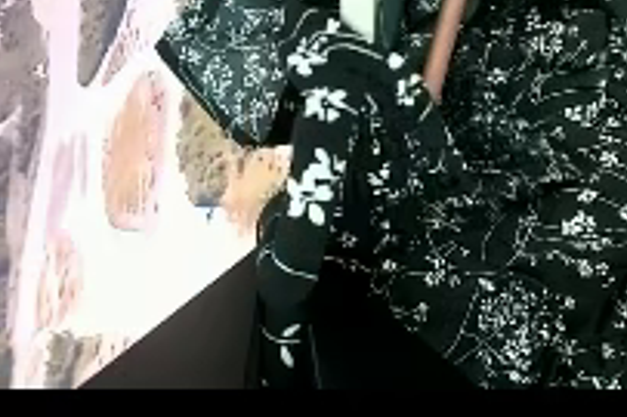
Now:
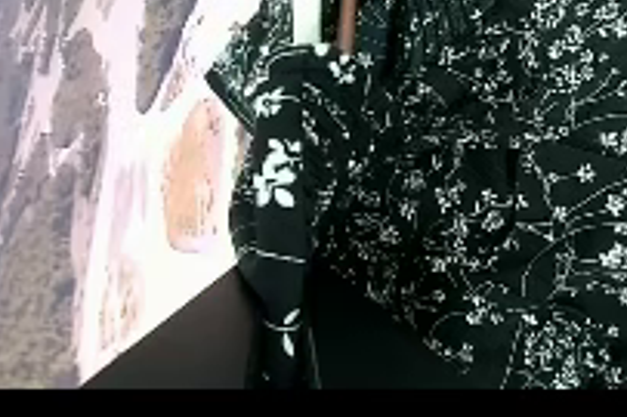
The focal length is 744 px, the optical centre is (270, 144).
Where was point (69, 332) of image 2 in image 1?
[4, 313]
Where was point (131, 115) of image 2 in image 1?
[72, 88]
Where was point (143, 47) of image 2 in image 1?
[86, 17]
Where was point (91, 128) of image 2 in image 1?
[29, 101]
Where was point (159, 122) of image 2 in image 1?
[101, 95]
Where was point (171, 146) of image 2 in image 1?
[113, 121]
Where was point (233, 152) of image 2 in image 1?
[177, 128]
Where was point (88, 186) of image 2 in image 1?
[25, 162]
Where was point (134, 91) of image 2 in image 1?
[75, 62]
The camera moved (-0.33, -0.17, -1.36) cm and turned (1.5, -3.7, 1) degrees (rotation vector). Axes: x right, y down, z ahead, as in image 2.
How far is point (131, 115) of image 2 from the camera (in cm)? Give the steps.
In image 1: (72, 88)
Lens distortion: small
Without the rotation = (72, 88) rotated by (-1.5, 3.7, -1) degrees = (122, 111)
Parallax in x = 122 - 131 = -9 px, too small to triangulate
Estimated depth ≈ 46.5 cm
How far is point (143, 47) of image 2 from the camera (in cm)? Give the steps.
In image 1: (86, 17)
Lens distortion: small
Without the rotation = (86, 17) rotated by (-1.5, 3.7, -1) degrees = (135, 41)
Parallax in x = 135 - 143 = -8 px, too small to triangulate
Estimated depth ≈ 47.3 cm
